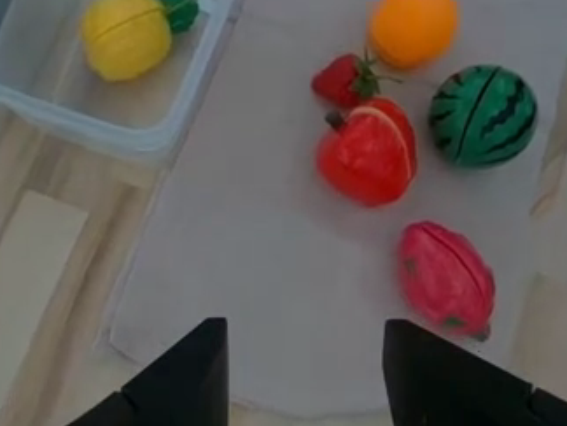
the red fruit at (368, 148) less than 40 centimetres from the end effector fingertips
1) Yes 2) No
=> 1)
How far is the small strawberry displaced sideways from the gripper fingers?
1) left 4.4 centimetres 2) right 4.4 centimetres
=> 2)
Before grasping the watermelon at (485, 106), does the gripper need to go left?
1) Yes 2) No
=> 2)
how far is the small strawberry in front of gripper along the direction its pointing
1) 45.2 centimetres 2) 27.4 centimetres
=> 2)
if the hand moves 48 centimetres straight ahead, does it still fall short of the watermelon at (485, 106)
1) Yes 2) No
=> 2)
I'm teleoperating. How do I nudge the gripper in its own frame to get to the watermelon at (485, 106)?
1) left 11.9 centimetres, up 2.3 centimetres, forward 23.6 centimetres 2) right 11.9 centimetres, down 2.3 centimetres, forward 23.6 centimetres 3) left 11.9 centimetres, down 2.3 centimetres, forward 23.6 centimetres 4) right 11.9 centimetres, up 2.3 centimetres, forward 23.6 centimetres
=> 4)
